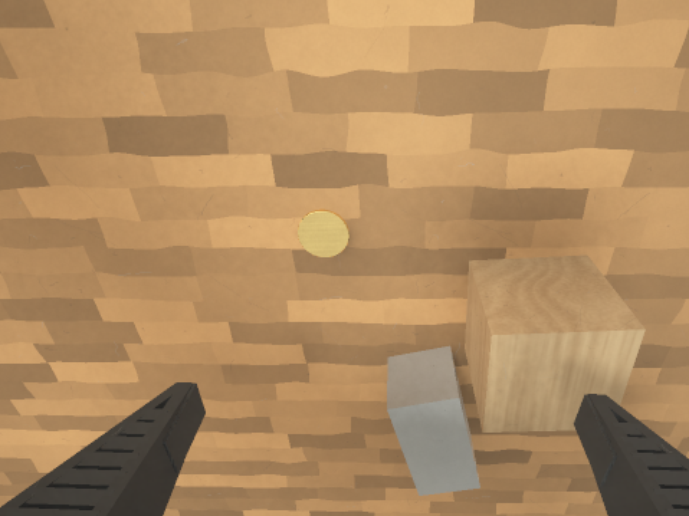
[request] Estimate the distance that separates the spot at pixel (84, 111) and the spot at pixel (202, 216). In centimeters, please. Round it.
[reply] 5
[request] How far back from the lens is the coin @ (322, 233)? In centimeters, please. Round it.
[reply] 17
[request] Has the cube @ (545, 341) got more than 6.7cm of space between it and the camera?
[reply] yes
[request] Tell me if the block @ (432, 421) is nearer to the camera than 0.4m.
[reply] yes
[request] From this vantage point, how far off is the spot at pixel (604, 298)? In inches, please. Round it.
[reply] 6
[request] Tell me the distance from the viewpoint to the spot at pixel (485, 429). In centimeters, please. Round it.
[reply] 15
